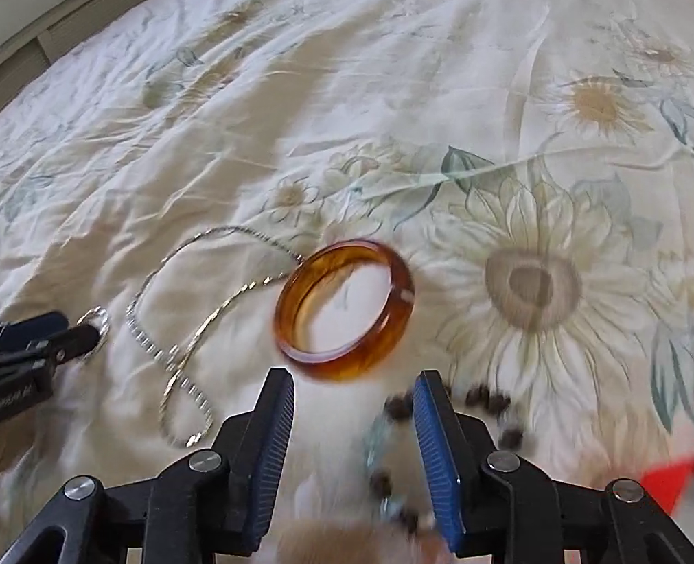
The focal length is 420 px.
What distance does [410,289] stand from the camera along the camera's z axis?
18.8 centimetres

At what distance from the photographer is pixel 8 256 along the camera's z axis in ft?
0.905

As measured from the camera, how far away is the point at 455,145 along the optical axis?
26.3 cm

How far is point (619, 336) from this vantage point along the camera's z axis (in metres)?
0.166

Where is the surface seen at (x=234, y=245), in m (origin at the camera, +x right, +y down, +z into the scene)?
(-0.068, -0.022, 0.249)

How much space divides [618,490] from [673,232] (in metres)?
0.198

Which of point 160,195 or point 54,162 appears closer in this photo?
point 160,195

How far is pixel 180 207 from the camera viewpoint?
26.5 cm

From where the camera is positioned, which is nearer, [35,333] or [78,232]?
[35,333]

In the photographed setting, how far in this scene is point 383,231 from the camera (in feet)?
0.748

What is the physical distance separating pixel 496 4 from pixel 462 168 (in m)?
0.337

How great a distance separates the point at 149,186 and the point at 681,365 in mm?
335

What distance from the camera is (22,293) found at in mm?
236

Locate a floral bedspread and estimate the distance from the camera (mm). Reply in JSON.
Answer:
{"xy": [481, 80], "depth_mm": 309}

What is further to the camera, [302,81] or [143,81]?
[143,81]

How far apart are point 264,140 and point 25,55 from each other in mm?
1462

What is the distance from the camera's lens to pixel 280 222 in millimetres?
254

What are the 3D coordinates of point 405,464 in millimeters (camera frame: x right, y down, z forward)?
(23, 73, 159)
